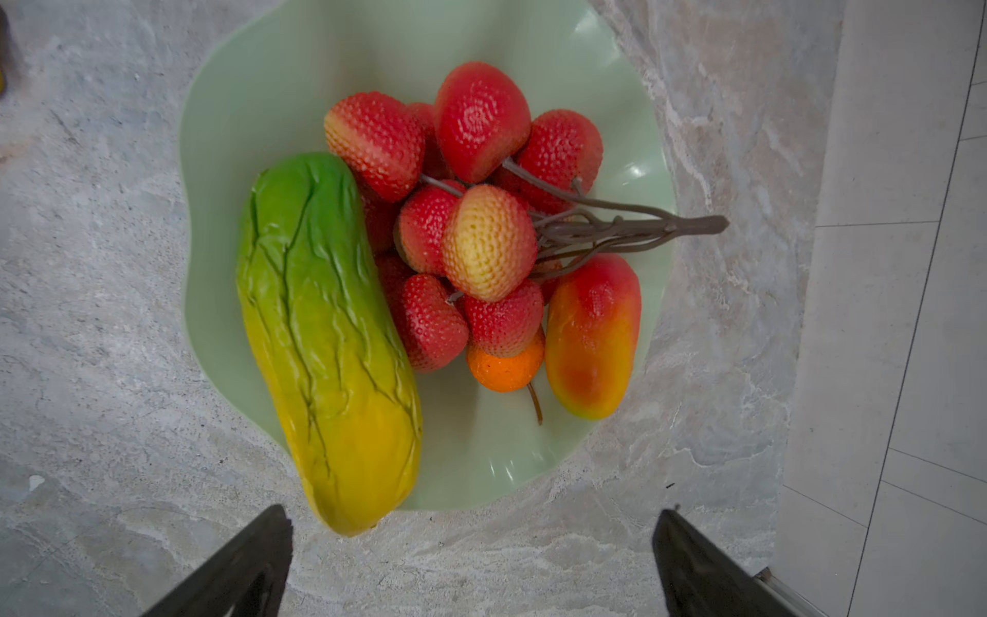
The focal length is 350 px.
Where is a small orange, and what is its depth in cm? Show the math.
Position in the image: (504, 368)
Endpoints: (470, 370), (544, 356)
Span in pixels = √((544 - 470)² + (370 - 356)²) = 75 px
True span ≈ 3.8 cm
Depth = focal length × true span / span in pixels = 350 × 3.8 / 75 = 17.7 cm
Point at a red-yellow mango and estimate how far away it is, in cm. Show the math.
Position in the image: (593, 336)
Endpoints: (546, 333), (638, 339)
Span in pixels = √((638 - 546)² + (339 - 333)²) = 92 px
True span ≈ 4.4 cm
Depth = focal length × true span / span in pixels = 350 × 4.4 / 92 = 16.7 cm
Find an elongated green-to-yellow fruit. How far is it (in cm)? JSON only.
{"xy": [326, 331], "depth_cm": 10.4}
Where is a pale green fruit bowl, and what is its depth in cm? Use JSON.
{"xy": [224, 107], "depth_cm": 11.4}
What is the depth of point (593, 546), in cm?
31.9
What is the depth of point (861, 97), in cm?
32.9
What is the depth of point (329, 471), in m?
0.11
